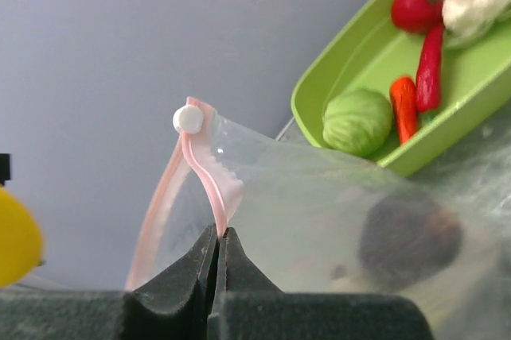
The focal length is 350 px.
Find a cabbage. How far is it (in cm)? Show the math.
Pixel: (357, 114)
Endpoints: (325, 111), (389, 130)
Apparent size = sqrt((389 - 325)^2 + (130 - 111)^2) = 67 px
True size ≈ 9.2 cm
Distance = focal length * true size / apparent size = 350 * 9.2 / 67 = 48.1 cm
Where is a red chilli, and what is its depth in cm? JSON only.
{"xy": [427, 79], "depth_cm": 45.9}
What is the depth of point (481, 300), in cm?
32.8
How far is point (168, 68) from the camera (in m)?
0.631
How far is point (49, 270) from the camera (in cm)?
75.3
